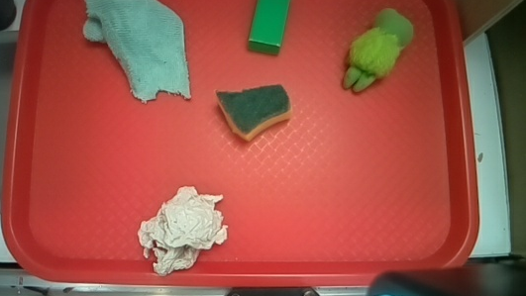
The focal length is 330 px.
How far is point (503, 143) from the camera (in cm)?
30.0
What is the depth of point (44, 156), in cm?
26.9
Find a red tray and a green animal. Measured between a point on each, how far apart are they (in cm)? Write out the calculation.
Red tray: at (356, 189), depth ≈ 27.7 cm
Green animal: at (373, 52), depth ≈ 26.8 cm
Difference in the image plane ≈ 11.5 cm
Depth difference = 27.7 - 26.8 = 0.9 cm
Straight-line distance = √(difference in the image plane² + depth difference²) = √(11.5² + 0.9²) = 11.5 cm
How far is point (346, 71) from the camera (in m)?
0.285
